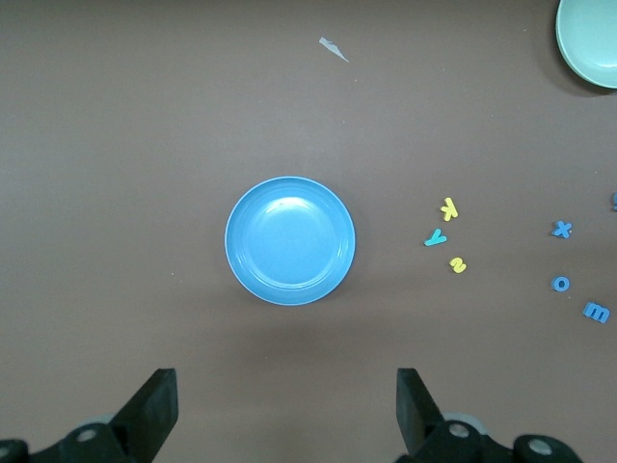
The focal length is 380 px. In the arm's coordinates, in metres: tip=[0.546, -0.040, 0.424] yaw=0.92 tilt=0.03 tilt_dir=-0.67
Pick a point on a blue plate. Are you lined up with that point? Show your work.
Blue plate: pixel (290, 235)
Going straight down, the gripper lands at: (305, 243)
Gap right in the image ≈ -0.022 m
Gap up in the image ≈ 0.012 m
Image right, in the arm's axes = (cos(yaw), sin(yaw)) = (cos(0.92), sin(0.92)) = (0.606, 0.796)
Image up, in the arm's axes = (-sin(yaw), cos(yaw)) = (-0.796, 0.606)
Move = gap right * image right + gap up * image up = -0.022 * (0.606, 0.796) + 0.012 * (-0.796, 0.606) = (-0.023, -0.010) m
Target = tip + move = (0.546, -0.040) + (-0.023, -0.010) = (0.523, -0.050) m
Length of the move = sqrt((-0.023)^2 + (-0.010)^2) = 0.025 m
Lined up (within 0.02 m)? 0.025 >= 0.02, so no
